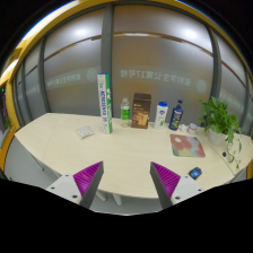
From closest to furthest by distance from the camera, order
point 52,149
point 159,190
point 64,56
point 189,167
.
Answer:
point 159,190 → point 189,167 → point 52,149 → point 64,56

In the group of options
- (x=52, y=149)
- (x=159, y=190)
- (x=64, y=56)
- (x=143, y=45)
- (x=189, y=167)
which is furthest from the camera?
(x=64, y=56)

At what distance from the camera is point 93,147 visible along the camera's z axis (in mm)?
558

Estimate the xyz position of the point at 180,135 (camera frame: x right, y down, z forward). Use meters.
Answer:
(0.388, 0.072, 0.642)

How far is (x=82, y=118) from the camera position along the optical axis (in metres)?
0.85

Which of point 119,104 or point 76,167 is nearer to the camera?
point 76,167

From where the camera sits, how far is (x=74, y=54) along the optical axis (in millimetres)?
635

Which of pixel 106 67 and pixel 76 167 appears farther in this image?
pixel 106 67

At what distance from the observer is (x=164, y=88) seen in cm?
73.0

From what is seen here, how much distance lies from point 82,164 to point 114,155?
186 mm

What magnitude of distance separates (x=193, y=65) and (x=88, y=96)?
996mm

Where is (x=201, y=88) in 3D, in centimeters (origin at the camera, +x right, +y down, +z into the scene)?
(66.6, -33.3, 63.5)

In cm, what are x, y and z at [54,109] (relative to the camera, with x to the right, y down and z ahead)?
(-94.5, -22.6, 102.9)

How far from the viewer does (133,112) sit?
0.66 metres

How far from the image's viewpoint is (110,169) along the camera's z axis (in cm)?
43.7

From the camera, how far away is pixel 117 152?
0.54 metres

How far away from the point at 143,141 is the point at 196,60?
803 mm

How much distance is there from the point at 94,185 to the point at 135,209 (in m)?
1.08

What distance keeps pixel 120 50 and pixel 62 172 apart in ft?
3.00

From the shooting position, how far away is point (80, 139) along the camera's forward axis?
2.006 feet

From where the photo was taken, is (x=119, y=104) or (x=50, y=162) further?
(x=119, y=104)

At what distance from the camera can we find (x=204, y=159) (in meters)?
0.44

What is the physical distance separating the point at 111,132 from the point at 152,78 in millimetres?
524
